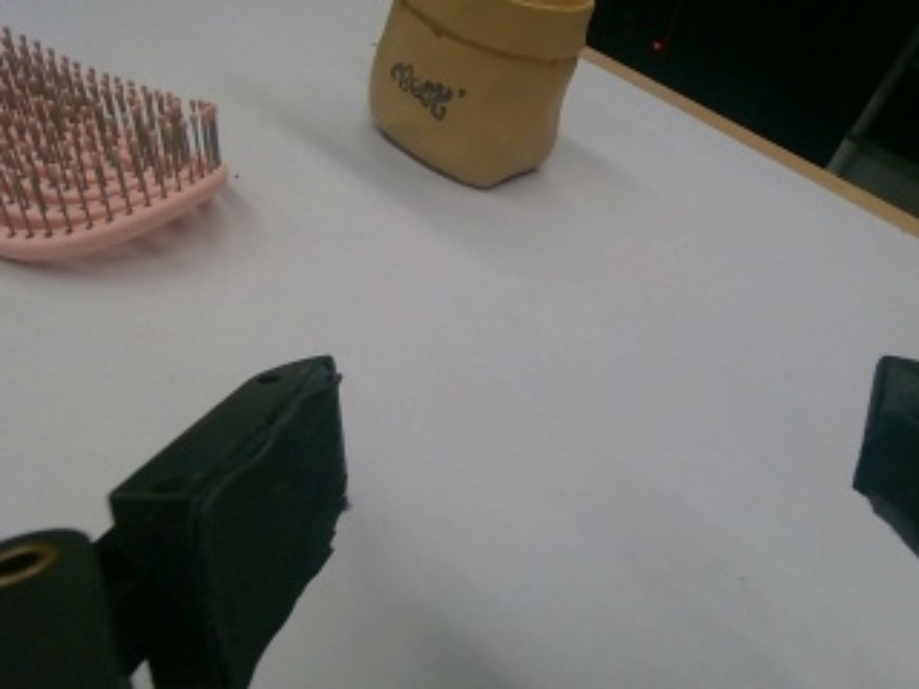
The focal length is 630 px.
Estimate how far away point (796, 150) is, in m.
1.575
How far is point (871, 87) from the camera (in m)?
1.414
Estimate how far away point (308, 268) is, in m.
0.204
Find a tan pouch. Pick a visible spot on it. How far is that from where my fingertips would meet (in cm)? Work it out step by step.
Where the fingertips would meet: at (599, 392), depth ~ 11.2 cm
Tan pouch: at (481, 87), depth ~ 24.1 cm
Ahead = object depth - fingertip depth = 24.1 - 11.2 = 12.9 cm
Right of the fingertips ~ -3.5 cm
Down from the fingertips ~ -10.8 cm
Distance = sqrt(ahead**2 + right**2 + down**2) = sqrt(12.9**2 + (-3.5)**2 + (-10.8)**2) = 17.2 cm
